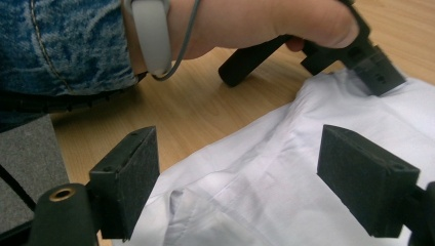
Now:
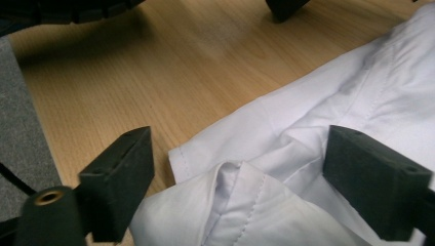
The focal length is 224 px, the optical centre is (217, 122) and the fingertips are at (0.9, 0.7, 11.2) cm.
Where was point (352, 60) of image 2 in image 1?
[277, 115]
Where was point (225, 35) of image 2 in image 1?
[192, 98]
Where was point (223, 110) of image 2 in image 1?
[183, 154]
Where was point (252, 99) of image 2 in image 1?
[203, 146]
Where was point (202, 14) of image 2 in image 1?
[178, 83]
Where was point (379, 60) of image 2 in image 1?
[288, 114]
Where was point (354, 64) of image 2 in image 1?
[278, 117]
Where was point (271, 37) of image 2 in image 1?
[224, 98]
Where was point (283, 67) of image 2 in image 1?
[230, 121]
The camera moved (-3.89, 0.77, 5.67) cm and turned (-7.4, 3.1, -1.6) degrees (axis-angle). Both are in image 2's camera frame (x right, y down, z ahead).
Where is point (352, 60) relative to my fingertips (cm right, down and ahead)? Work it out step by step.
Same point in image 1: (277, 115)
Lens distortion: small
With the camera's turn undone = (277, 115) rotated by (7.4, -3.1, 1.6) degrees = (265, 88)
Shift in x = 265 − 352 = -87 px
Pixels from centre = 265 − 217 = 48 px
Depth = (focal length × move right − pixels from centre × move ahead) ÷ shift = (224 × (-3.89) − 48 × 5.67) ÷ (-87) = (-871.36 − 272.16) ÷ (-87) = -1143.52 ÷ (-87) = 13.1 cm
Right of the camera = (x − centre x) × depth ÷ focal length = (352 − 217) × 13.1 ÷ 224 = 7.9 cm
Down from the camera = (y − centre y) × depth ÷ focal length = (60 − 122) × 13.1 ÷ 224 = -3.6 cm
From the fingertips = (right, down, depth) − fingertips = (7.9, -3.6, 13.1) − (0.9, 0.7, 11.2) = (7.0, -4.3, 1.9) cm
Between the fingers? no
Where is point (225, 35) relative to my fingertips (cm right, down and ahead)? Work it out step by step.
Same point in image 1: (192, 98)
Lens distortion: small
With the camera's turn undone = (192, 98) rotated by (7.4, -3.1, 1.6) degrees = (180, 67)
Shift in x = 180 − 225 = -45 px
Pixels from centre = 180 − 217 = -37 px
Depth = (focal length × move right − pixels from centre × move ahead) ÷ shift = (224 × (-3.89) − (-37) × 5.67) ÷ (-45) = (-871.36 − (-209.79)) ÷ (-45) = -661.57 ÷ (-45) = 14.7 cm
Right of the camera = (x − centre x) × depth ÷ focal length = (225 − 217) × 14.7 ÷ 224 = 0.5 cm
Down from the camera = (y − centre y) × depth ÷ focal length = (35 − 122) × 14.7 ÷ 224 = -5.7 cm
From the fingertips = (right, down, depth) − fingertips = (0.5, -5.7, 14.7) − (0.9, 0.7, 11.2) = (-0.4, -6.4, 3.5) cm
Between the fingers? no
